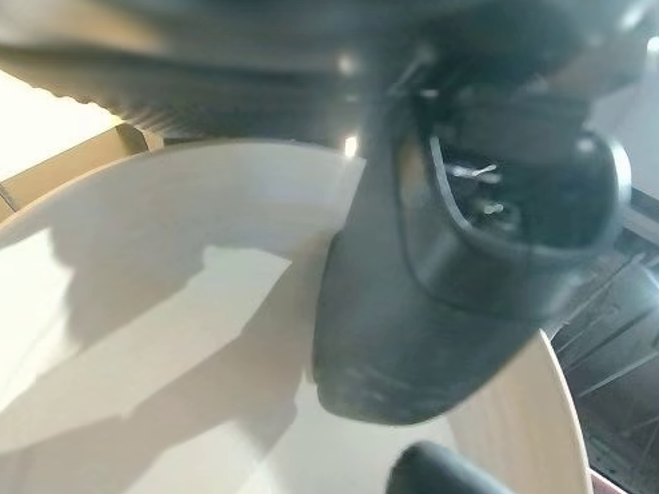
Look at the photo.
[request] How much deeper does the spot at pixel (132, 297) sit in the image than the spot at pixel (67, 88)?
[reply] 3.6 centimetres
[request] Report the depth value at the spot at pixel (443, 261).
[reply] 4.2 centimetres
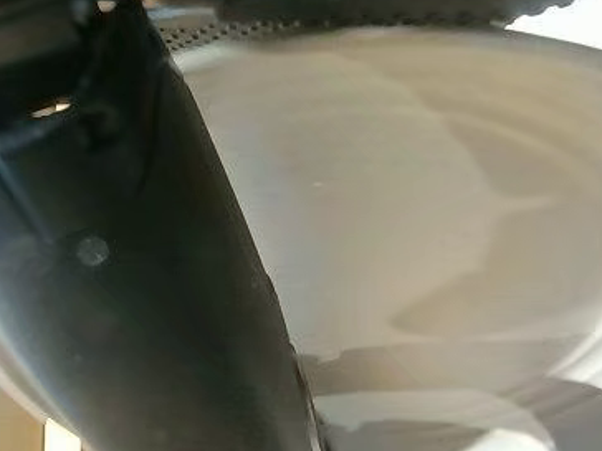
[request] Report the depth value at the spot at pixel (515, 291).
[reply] 13.8 centimetres
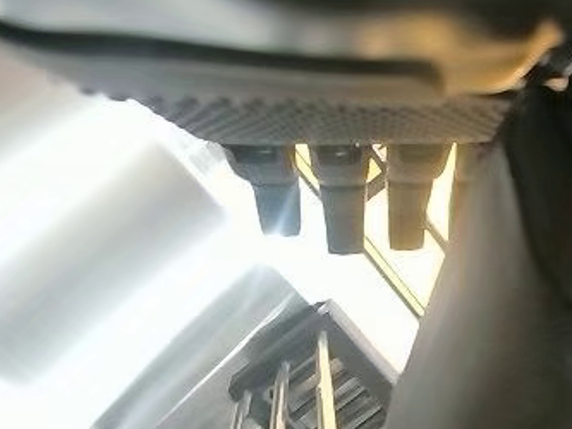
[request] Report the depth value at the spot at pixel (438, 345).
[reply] 5.9 centimetres
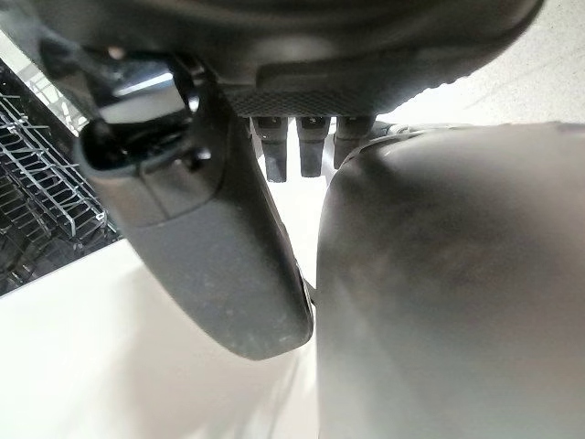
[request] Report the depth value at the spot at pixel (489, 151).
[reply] 8.3 centimetres
